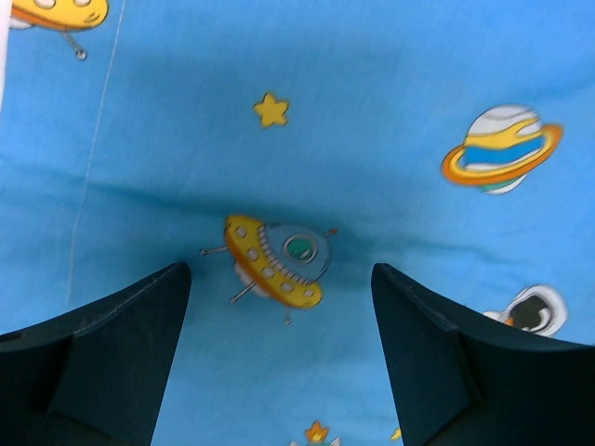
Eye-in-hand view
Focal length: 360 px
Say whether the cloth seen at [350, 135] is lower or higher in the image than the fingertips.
higher
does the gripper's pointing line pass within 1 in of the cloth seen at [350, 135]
nope
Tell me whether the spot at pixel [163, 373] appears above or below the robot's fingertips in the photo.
below
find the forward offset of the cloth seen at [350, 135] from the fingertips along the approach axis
4 cm
